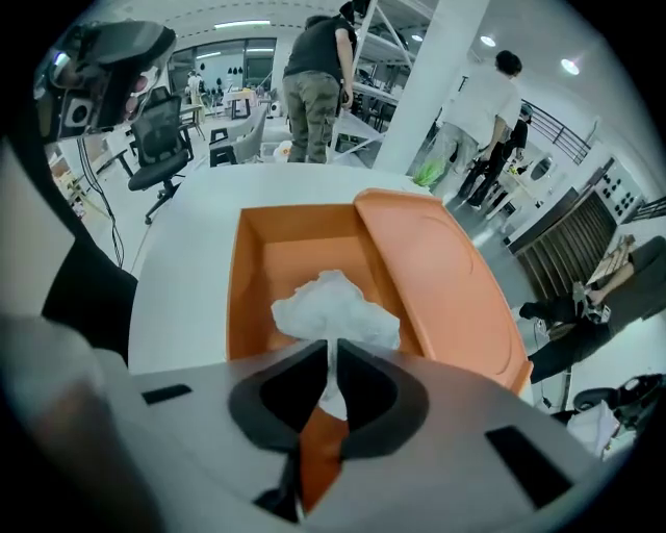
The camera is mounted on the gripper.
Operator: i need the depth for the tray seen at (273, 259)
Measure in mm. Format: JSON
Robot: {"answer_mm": 170}
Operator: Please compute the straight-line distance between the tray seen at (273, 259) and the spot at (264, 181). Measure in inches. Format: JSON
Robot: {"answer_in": 7.3}
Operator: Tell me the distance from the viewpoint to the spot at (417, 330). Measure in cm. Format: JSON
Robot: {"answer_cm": 9.7}
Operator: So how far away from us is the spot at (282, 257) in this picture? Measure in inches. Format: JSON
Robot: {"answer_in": 6.8}
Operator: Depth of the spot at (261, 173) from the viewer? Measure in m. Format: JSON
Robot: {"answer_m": 0.275}
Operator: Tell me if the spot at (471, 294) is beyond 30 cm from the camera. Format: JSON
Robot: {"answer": false}
